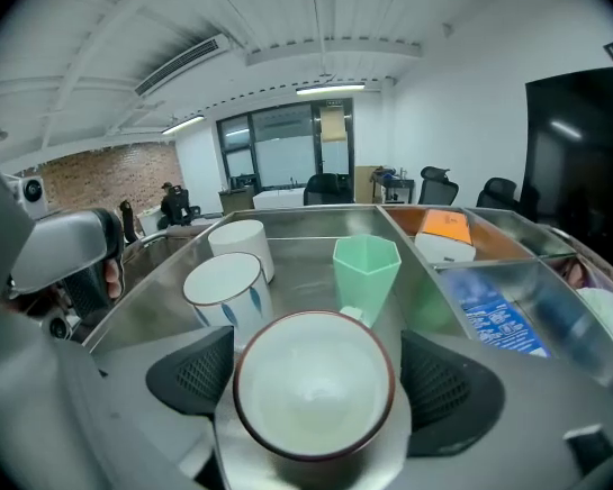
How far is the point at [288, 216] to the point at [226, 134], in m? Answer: 4.994
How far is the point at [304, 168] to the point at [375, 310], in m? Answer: 4.289
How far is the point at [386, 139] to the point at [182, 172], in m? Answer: 5.443
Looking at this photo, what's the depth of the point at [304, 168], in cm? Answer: 397.2
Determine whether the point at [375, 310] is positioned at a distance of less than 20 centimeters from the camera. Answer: Yes.
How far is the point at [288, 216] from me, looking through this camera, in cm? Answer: 36.2
